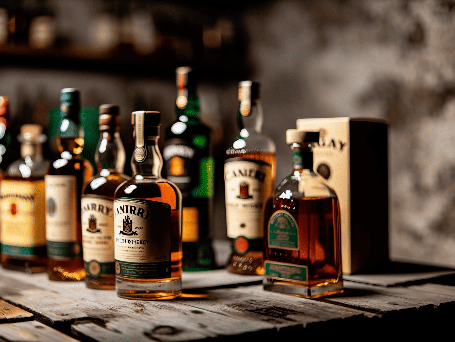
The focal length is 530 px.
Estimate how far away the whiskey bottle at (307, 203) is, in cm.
88.8
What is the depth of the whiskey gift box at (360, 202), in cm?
111.3
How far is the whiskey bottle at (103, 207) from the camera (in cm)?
97.1
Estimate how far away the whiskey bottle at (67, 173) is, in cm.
105.5
